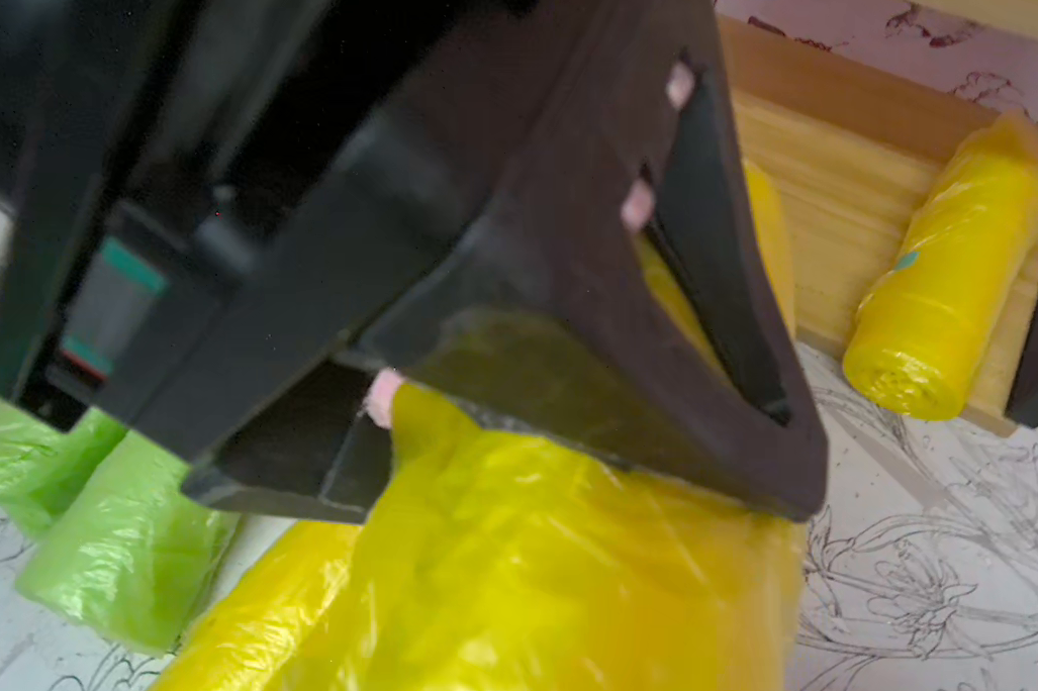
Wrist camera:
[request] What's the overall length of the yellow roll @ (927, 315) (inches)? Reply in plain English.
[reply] close to 6.1 inches
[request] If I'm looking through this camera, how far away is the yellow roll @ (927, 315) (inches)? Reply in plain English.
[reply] Estimated at 11.5 inches.
